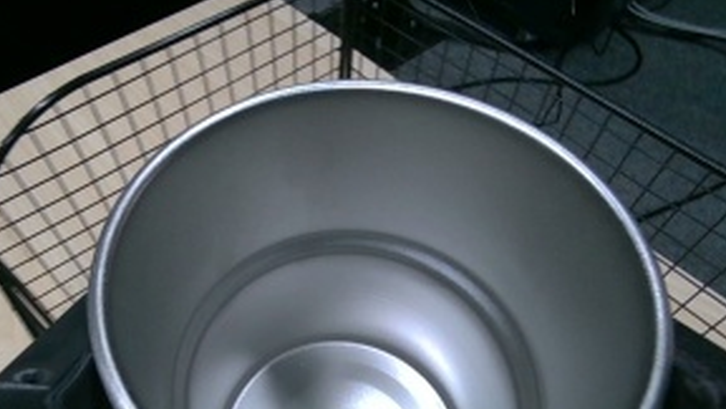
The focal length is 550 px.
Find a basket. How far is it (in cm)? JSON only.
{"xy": [349, 23], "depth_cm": 27.8}
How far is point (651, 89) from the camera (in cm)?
147.9
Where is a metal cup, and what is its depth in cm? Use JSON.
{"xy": [381, 319], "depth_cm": 12.5}
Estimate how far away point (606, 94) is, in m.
1.467
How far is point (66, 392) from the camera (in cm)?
6.3
